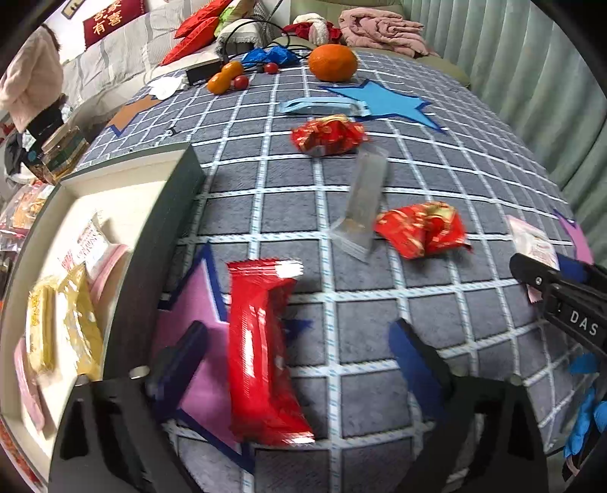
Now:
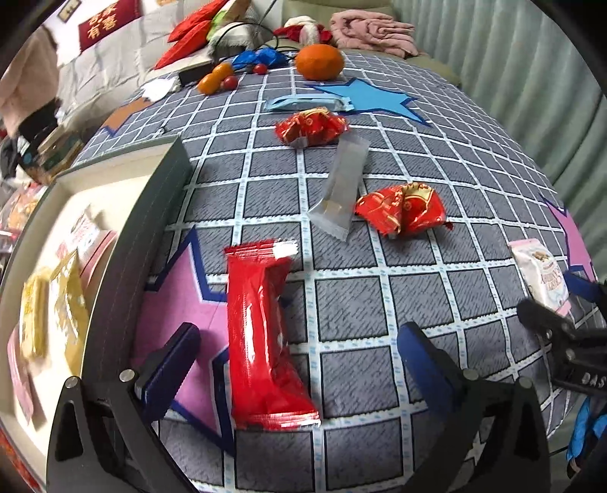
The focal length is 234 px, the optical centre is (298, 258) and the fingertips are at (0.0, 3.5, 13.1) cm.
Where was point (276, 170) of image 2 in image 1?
[293, 181]
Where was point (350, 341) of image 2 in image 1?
[369, 364]
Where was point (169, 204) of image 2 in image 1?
[181, 216]
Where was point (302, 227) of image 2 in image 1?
[321, 245]
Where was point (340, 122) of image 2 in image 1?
[358, 130]
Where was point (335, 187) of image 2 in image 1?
[357, 204]
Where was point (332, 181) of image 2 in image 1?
[353, 196]
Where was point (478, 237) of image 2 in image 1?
[494, 255]
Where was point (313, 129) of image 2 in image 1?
[331, 138]
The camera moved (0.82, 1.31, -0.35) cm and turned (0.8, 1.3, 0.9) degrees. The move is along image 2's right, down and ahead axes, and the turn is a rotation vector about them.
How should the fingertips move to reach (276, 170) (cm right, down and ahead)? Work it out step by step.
Same point in image 1: (293, 181)
Lens distortion: too large to triangulate
Depth by eye ~ 16.7 cm
Right of the camera ~ -1.7 cm
Down from the camera ~ -6.7 cm
Offset = (right, down, depth) - fingertips = (-1.7, -6.7, 16.7) - (0.0, 3.5, 13.1) = (-1.7, -10.2, 3.6) cm
Would the fingertips close on that exact spot? no
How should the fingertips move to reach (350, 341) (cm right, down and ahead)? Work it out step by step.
Same point in image 1: (369, 364)
Lens distortion: too large to triangulate
Depth by eye ~ 10.7 cm
Right of the camera ~ 2.5 cm
Down from the camera ~ 4.0 cm
Offset = (right, down, depth) - fingertips = (2.5, 4.0, 10.7) - (0.0, 3.5, 13.1) = (2.5, 0.5, -2.4) cm
Would the fingertips close on that exact spot? maybe
